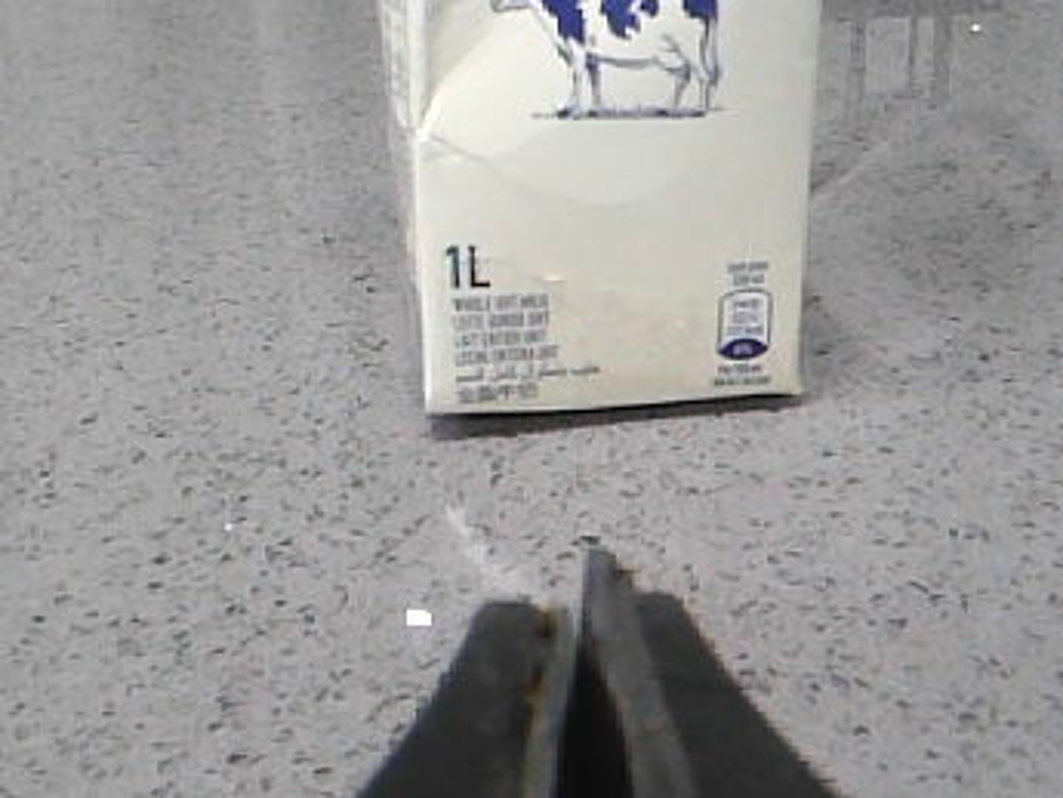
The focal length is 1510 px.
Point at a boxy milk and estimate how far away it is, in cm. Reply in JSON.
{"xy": [605, 112], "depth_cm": 26.0}
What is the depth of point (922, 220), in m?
0.377
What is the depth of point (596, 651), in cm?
11.1
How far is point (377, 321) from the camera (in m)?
0.334
